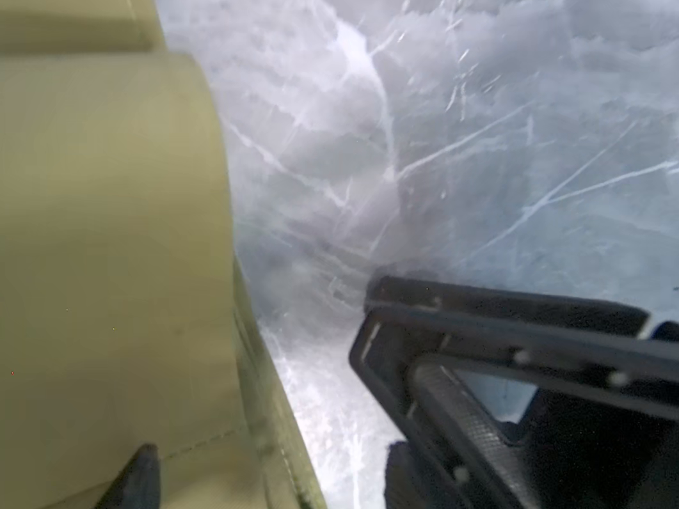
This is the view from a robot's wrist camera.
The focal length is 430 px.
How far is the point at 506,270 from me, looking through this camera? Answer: Approximately 18.3 centimeters.
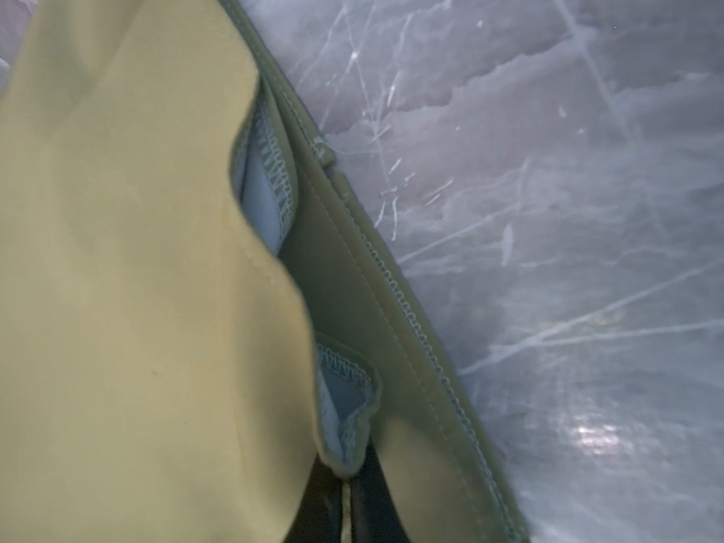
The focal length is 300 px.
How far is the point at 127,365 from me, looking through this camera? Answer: Approximately 11.4 centimeters.
